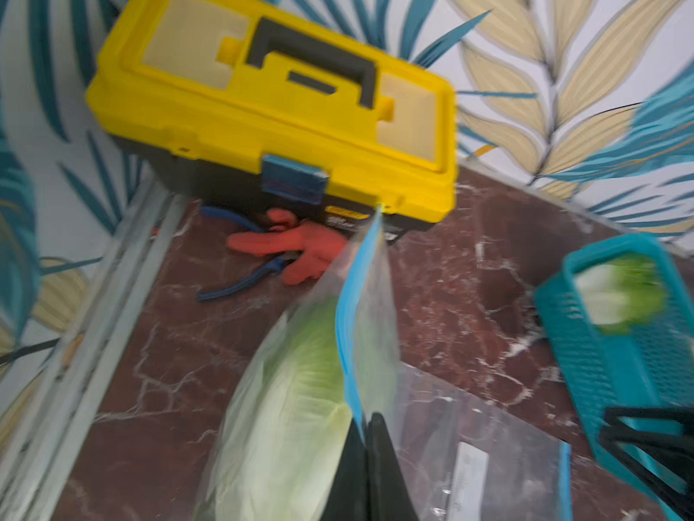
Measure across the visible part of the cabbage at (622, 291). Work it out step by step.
Physical size ≈ 11.3 cm
Edge pixels: (609, 261), (636, 324)
Size in pixels = √((636 - 609)² + (324 - 261)²) = 69 px
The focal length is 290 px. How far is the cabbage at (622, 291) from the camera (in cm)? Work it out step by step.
Distance = focal length × physical size / size in pixels = 290 × 11.3 / 69 = 47.5 cm
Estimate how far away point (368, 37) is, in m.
0.436
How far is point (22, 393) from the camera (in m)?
0.315
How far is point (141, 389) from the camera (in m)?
0.324
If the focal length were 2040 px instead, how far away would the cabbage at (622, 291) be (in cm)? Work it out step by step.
Distance = focal length × physical size / size in pixels = 2040 × 11.3 / 69 = 334.1 cm
